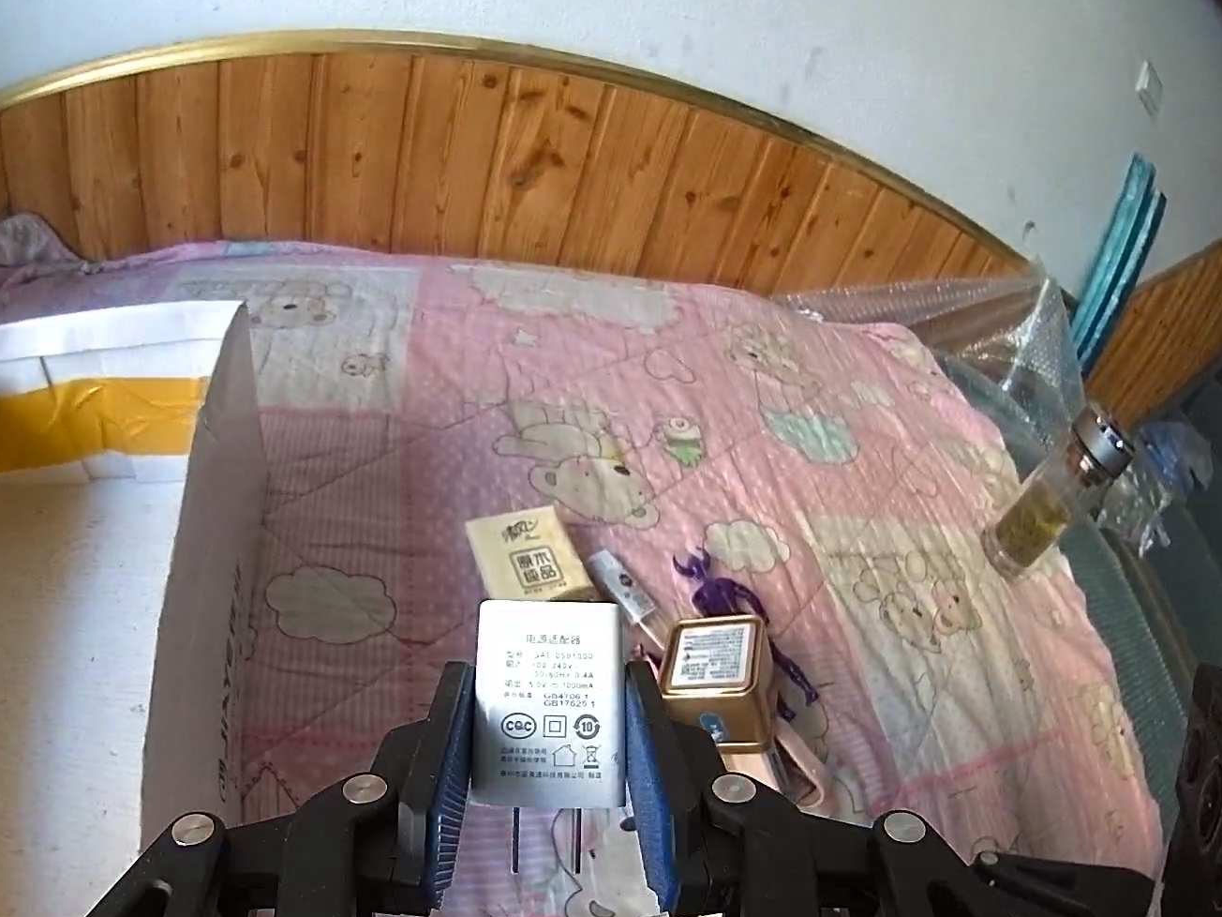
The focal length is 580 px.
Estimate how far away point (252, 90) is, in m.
0.36
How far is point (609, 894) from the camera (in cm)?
21.8
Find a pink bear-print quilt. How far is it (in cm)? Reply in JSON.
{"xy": [879, 564], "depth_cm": 39.0}
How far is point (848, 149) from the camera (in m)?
0.49
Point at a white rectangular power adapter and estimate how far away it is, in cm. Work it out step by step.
Location: (549, 702)
Opposite edges: (475, 703), (624, 706)
Apparent span = √((624 − 475)² + (706 − 703)²) = 149 px
Physical span ≈ 2.9 cm
Distance = focal length × physical span / apparent span = 580 × 2.9 / 149 = 11.3 cm
